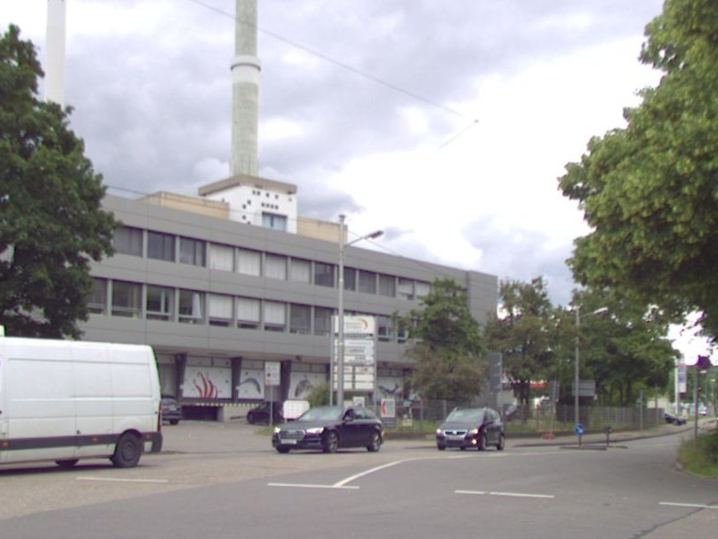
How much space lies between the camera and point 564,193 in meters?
29.6

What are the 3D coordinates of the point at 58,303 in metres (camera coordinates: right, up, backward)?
(-9.03, -0.98, -26.62)

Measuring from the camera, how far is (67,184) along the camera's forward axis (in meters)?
24.5

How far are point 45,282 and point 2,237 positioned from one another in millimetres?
1570

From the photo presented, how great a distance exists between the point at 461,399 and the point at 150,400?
3211 centimetres

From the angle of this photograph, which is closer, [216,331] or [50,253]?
[50,253]

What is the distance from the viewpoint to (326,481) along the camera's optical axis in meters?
15.5

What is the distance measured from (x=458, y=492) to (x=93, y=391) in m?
6.96

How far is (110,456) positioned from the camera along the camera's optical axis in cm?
1670

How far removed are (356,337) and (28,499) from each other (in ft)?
99.4

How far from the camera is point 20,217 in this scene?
23580 mm

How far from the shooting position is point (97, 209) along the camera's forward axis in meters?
26.2

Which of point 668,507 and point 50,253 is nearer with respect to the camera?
point 668,507

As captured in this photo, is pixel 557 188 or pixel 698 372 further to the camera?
pixel 557 188

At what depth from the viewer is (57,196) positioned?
1039 inches

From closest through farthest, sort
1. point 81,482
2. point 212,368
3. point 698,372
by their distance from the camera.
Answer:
point 81,482 → point 698,372 → point 212,368

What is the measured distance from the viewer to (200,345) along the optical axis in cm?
5495

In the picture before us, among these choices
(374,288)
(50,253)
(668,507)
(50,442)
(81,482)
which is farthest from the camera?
(374,288)

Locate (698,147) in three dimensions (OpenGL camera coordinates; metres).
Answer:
(5.90, 2.04, -16.79)

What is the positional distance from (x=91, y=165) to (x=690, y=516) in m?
19.0

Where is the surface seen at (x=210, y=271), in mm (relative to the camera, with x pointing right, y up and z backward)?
(-9405, -154, -56724)

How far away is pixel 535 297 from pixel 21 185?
41.4 meters

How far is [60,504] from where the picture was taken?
1104 cm
